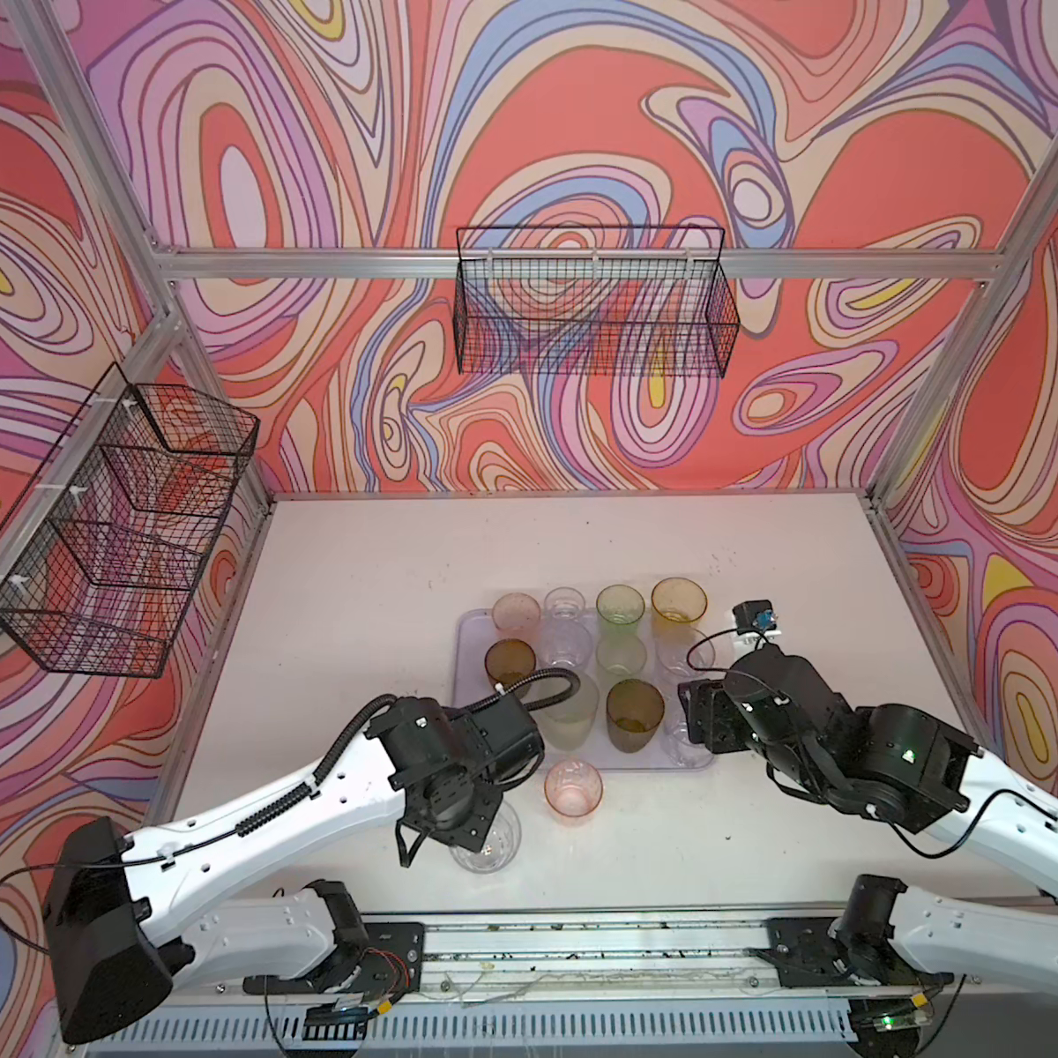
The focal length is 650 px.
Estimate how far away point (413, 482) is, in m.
1.24
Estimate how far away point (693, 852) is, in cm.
82.7
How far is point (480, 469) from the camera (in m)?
1.23
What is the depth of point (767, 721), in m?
0.52
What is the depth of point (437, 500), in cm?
125.4
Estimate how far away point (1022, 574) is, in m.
0.90
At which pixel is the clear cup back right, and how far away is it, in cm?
(675, 640), 99.2 cm
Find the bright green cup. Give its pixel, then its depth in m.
(620, 607), 1.031 m
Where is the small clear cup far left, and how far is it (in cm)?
(564, 607), 104.6 cm
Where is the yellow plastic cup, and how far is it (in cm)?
(678, 606), 102.4 cm
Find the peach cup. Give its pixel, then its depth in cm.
(517, 614), 99.2 cm
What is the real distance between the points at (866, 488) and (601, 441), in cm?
53.8
